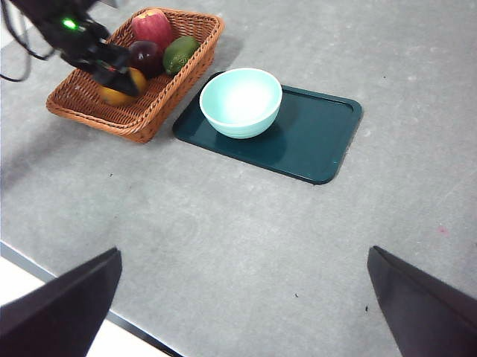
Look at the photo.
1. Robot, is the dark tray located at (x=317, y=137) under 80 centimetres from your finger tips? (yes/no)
Yes.
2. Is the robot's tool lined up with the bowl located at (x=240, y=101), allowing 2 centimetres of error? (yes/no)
Yes.
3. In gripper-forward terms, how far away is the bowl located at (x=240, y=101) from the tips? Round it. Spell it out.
Forty-three centimetres.
